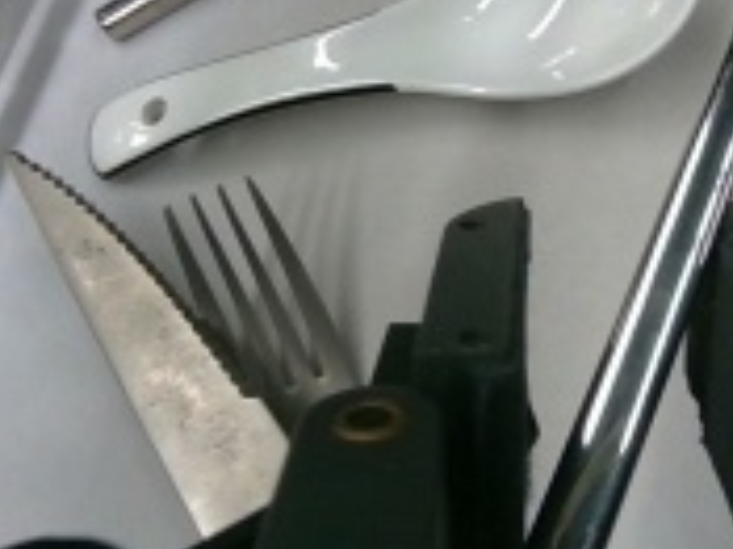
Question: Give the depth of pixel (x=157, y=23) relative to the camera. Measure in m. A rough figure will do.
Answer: Approximately 0.22 m.

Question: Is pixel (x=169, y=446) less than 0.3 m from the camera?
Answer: Yep.

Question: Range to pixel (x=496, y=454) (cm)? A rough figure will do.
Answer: Approximately 8 cm.

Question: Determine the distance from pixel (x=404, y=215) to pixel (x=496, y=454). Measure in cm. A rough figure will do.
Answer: Approximately 11 cm.

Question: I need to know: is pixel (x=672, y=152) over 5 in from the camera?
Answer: Yep.

